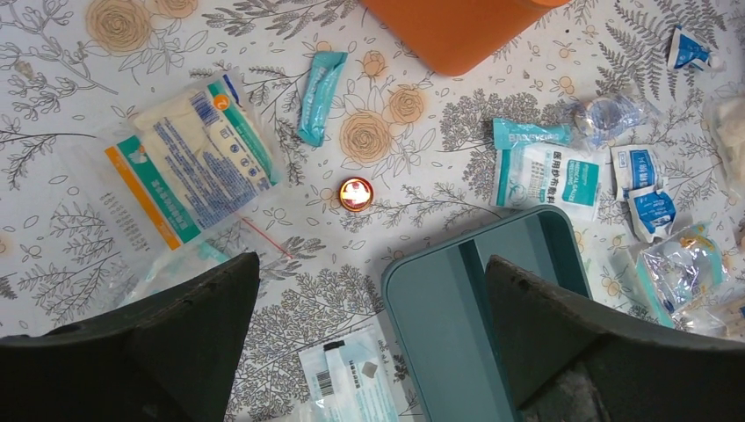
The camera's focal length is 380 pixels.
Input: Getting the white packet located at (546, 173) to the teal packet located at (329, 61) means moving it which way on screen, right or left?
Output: Left.
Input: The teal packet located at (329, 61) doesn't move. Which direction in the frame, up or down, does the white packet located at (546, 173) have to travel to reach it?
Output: Up.
